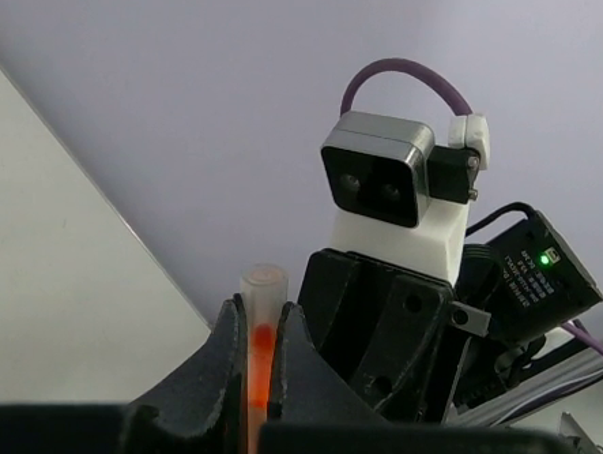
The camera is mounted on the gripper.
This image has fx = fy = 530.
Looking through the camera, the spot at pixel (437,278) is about 218 mm away.
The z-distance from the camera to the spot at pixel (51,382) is 523 mm.
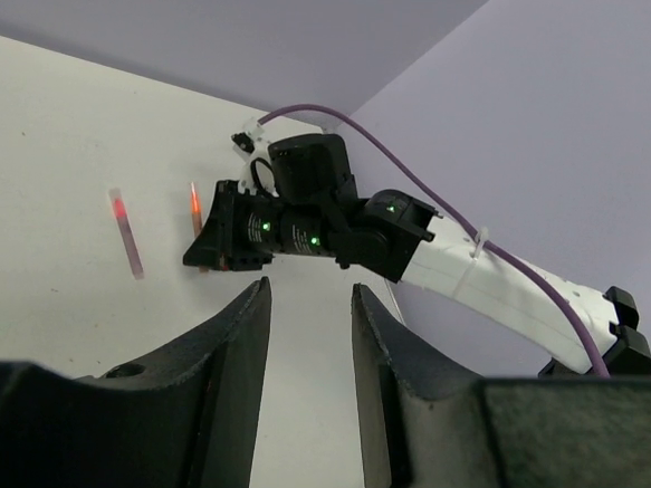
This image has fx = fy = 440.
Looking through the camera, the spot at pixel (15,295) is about 425 mm away.
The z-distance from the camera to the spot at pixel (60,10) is 542 mm.
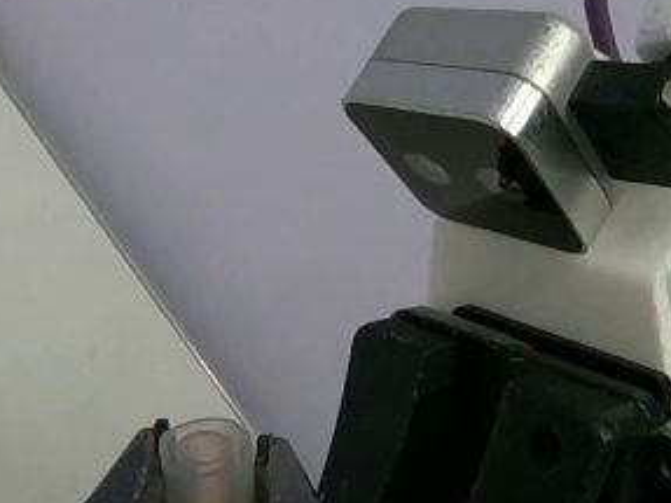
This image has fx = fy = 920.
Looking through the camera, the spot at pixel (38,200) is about 782 mm away.
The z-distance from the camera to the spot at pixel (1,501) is 547 mm.
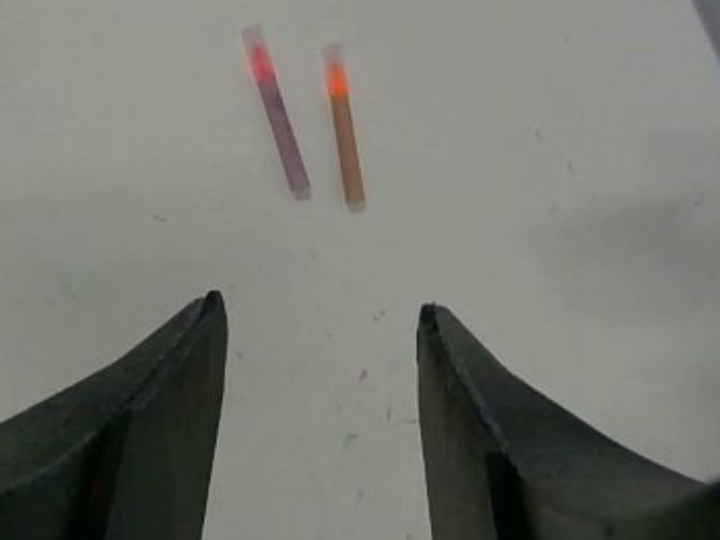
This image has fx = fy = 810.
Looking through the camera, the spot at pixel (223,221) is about 467 mm away.
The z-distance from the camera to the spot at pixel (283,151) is 503 mm.
